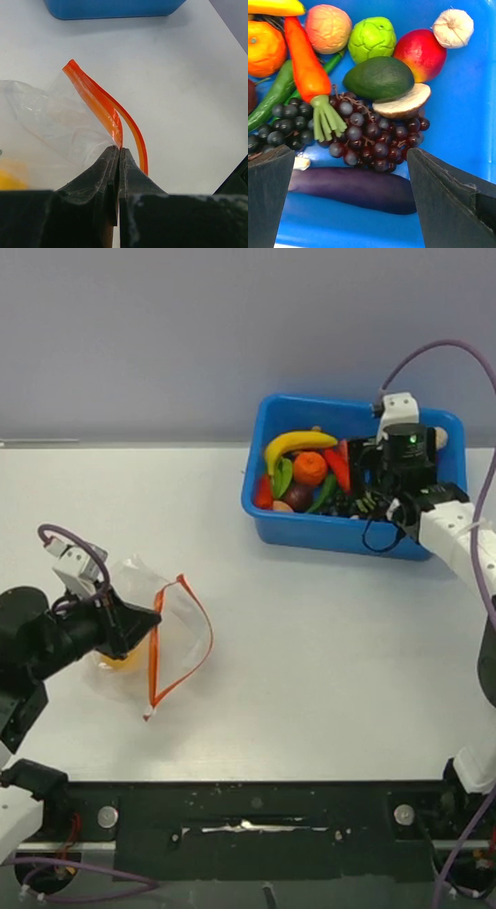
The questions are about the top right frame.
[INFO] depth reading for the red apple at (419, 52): 11.4 in
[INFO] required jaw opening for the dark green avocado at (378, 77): 2.2 in
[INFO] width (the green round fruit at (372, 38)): 2.5 in
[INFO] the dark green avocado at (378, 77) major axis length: 3.6 in
